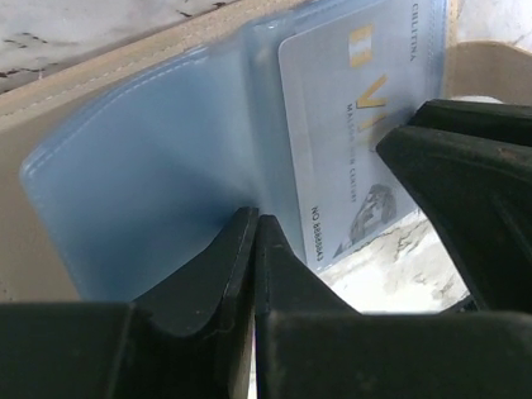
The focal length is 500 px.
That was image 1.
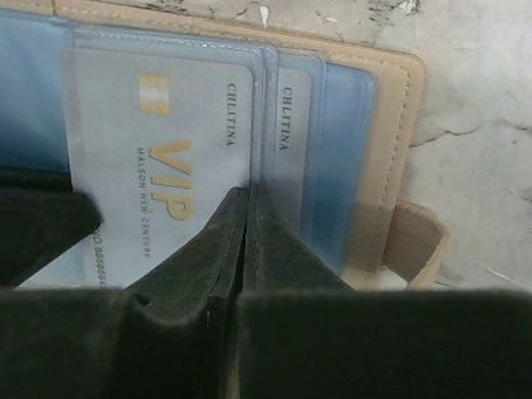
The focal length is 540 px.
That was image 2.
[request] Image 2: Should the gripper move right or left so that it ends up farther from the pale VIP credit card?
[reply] Right
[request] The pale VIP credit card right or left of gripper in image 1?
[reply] Right
